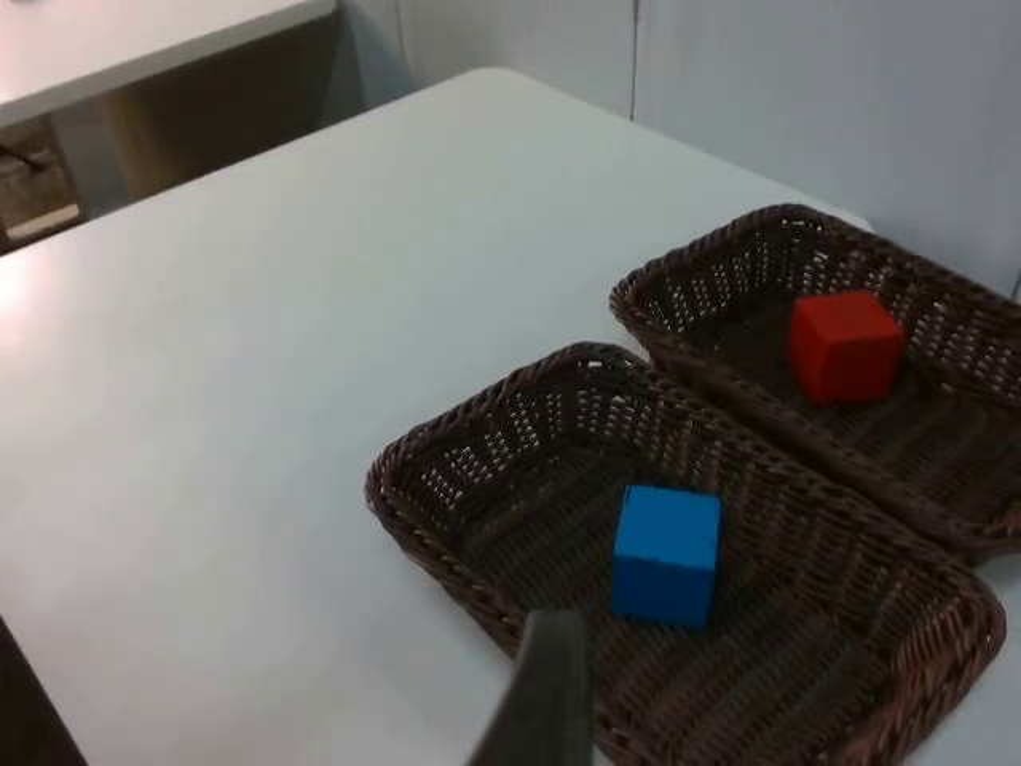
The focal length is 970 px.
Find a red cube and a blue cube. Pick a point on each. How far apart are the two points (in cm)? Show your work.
Red cube: at (844, 343), depth ≈ 58.8 cm
Blue cube: at (664, 554), depth ≈ 48.3 cm
Offset in the image plane ≈ 16.8 cm
Depth offset = 58.8 - 48.3 = 10.5 cm
Straight-line distance = sqrt(offset in the image plane^2 + depth offset^2) = sqrt(16.8^2 + 10.5^2) = 19.8 cm
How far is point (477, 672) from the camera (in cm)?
51.1
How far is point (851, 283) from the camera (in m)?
0.68
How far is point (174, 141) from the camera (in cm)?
174.5
